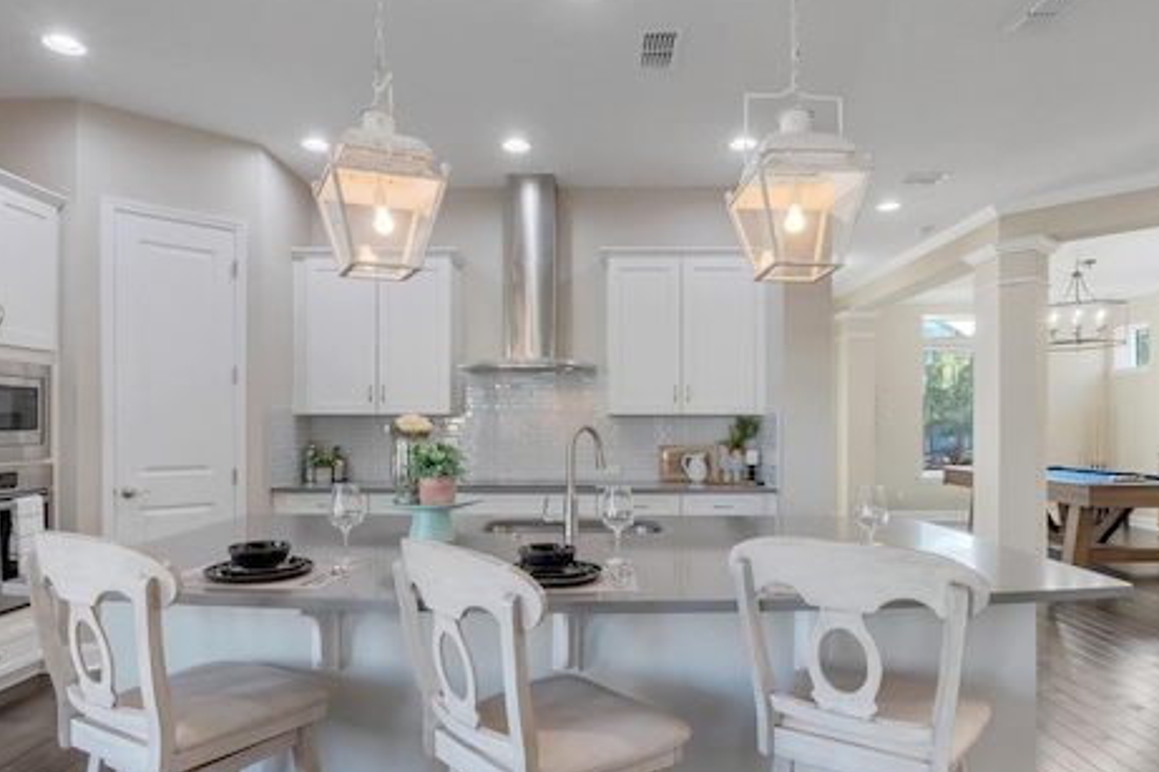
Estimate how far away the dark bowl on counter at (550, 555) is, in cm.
195.5
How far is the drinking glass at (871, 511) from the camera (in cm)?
223.2
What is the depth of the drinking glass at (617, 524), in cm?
208.8
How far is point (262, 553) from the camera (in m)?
1.94
